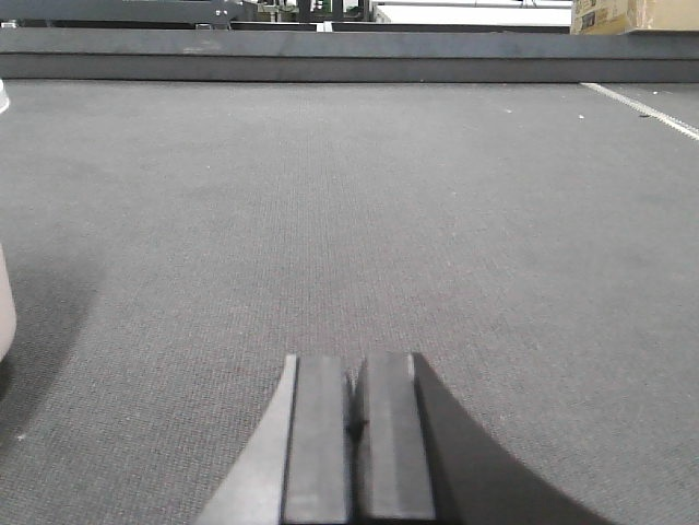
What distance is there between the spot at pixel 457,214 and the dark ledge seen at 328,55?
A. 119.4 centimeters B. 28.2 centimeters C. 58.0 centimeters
C
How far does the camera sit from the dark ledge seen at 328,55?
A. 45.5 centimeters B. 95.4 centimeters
B
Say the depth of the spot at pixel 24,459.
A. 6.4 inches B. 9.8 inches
B
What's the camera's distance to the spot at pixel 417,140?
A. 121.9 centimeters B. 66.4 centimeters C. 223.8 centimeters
B
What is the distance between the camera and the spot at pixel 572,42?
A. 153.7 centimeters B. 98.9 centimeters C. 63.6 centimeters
B
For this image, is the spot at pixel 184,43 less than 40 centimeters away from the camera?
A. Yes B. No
B
